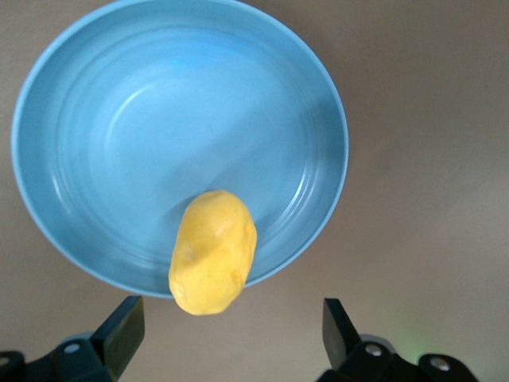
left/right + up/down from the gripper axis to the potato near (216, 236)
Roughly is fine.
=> In the gripper frame, pointing the fingers straight at the potato near (216, 236) calls for a shift of 1 cm to the left and 3 cm up.
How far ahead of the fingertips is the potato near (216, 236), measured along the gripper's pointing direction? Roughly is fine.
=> 2 cm along the approach axis.
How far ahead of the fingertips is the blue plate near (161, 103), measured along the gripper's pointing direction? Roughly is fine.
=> 4 cm along the approach axis.
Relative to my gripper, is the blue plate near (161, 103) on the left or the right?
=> From what I can see, left.
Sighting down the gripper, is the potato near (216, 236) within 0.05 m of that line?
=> yes
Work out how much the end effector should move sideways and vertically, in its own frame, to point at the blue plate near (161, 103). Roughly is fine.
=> It's 5 cm to the left and 11 cm up in the gripper's frame.
